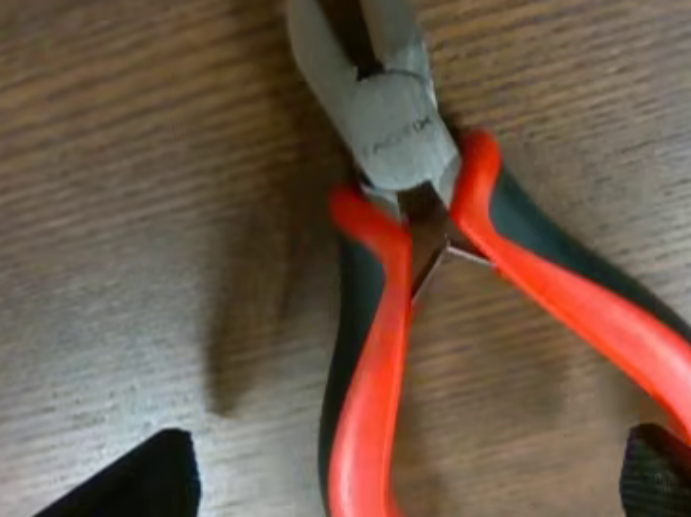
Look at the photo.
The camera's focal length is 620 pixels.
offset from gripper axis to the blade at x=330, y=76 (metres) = 0.010 to the left; 0.057 up
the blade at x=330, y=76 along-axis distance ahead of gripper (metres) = 0.009
